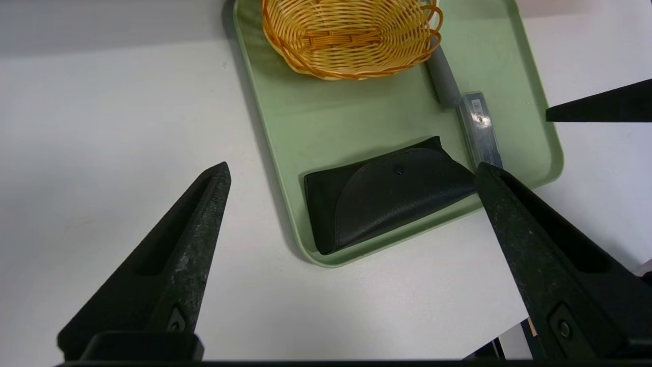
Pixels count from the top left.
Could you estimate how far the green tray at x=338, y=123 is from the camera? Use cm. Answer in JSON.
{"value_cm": 32.2}

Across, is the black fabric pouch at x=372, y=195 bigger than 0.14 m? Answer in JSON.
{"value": false}

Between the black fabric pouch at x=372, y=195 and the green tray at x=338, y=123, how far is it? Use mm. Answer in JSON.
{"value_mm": 84}

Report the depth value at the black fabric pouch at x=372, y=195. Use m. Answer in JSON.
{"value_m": 0.284}

